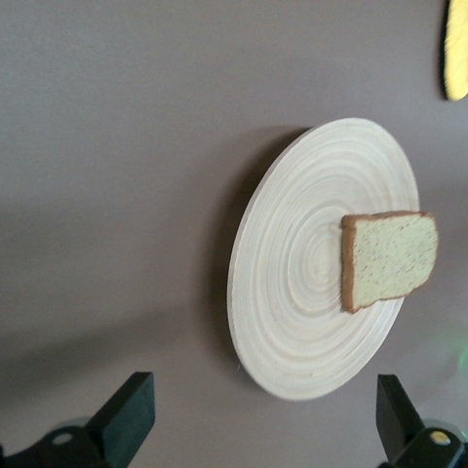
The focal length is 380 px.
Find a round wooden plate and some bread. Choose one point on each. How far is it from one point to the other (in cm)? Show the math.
Round wooden plate: pixel (301, 346), depth: about 40.6 cm
Bread: pixel (388, 248), depth: about 45.0 cm
Difference across the image: about 14.8 cm
Depth difference = 45.0 - 40.6 = 4.4 cm
Distance = sqrt(difference across the image^2 + depth difference^2) = sqrt(14.8^2 + 4.4^2) = 15.4 cm
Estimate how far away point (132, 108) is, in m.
0.262
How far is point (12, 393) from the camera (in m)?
0.242
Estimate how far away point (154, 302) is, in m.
0.300
